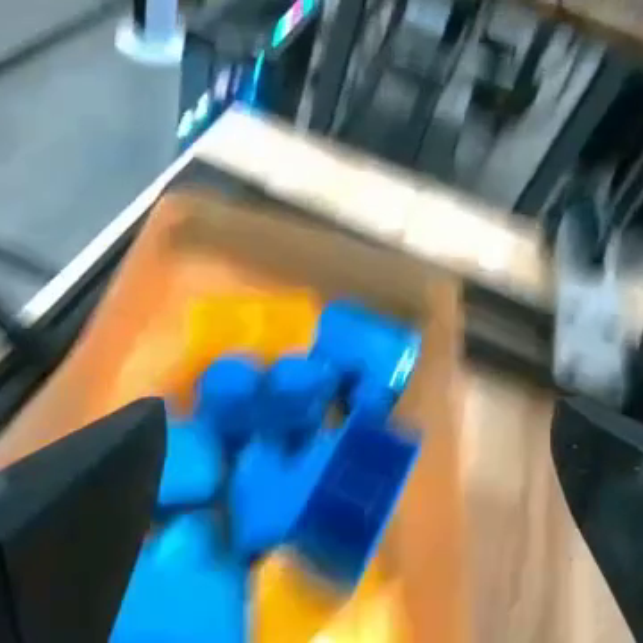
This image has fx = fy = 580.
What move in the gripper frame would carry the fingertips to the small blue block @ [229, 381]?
left: 4.9 cm, down: 6.1 cm, forward: 15.0 cm
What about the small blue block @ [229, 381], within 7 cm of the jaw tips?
no
